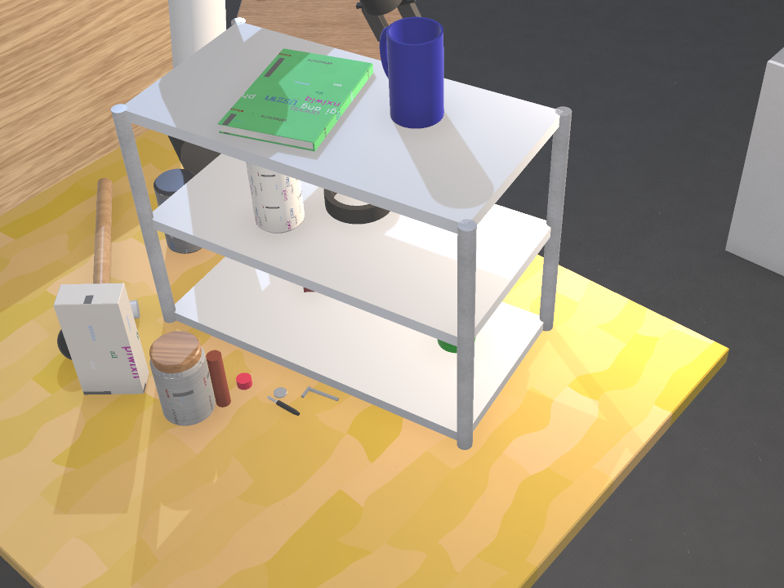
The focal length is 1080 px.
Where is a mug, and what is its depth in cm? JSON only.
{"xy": [414, 71], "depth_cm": 122.9}
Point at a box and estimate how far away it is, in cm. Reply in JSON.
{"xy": [102, 338], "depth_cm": 140.3}
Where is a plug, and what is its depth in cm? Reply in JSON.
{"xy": [284, 406], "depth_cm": 144.0}
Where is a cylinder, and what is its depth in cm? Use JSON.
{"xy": [218, 378], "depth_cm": 141.4}
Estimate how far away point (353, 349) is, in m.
1.500
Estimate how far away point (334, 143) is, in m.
1.266
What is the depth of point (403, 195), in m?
1.187
